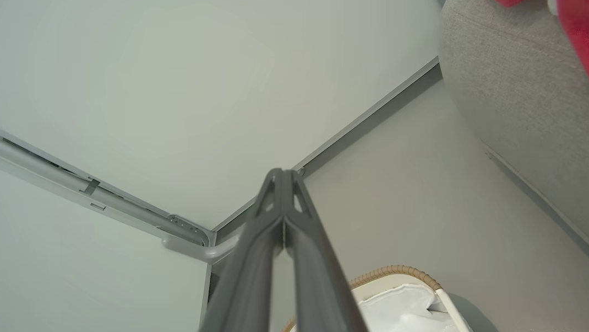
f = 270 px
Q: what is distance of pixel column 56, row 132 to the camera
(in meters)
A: Somewhere near 0.590 m.
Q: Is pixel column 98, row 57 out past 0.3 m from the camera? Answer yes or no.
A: yes
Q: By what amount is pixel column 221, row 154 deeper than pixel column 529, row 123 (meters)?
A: My estimate is 0.474 m.
